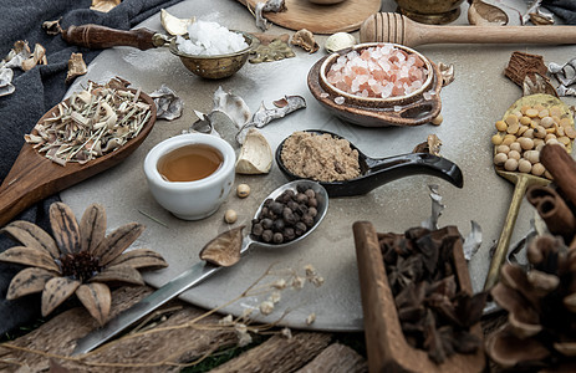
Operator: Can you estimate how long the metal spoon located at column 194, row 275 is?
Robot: Approximately 5.7 inches.
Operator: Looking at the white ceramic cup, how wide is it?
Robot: Approximately 1.8 inches.
